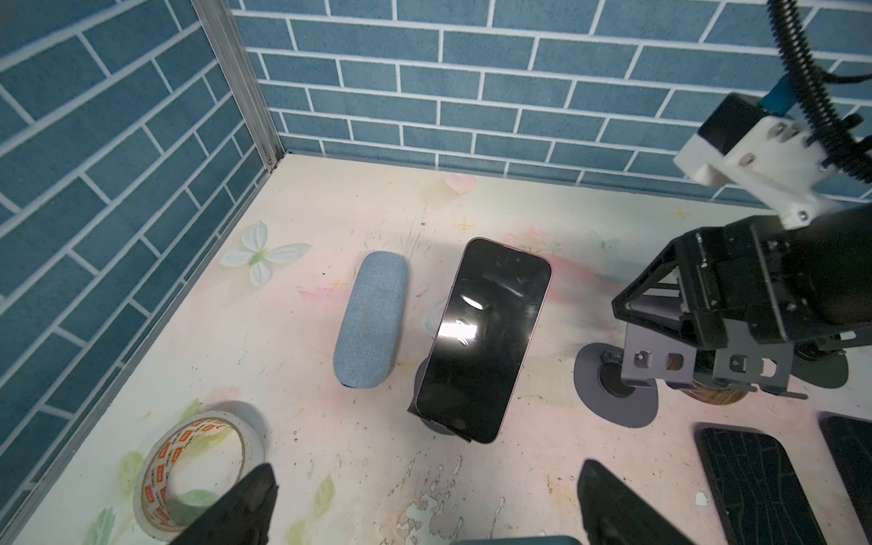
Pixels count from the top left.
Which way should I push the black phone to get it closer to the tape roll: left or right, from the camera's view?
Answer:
left
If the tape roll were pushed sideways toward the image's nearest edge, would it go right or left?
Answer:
left
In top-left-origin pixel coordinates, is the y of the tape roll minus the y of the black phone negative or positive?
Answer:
positive
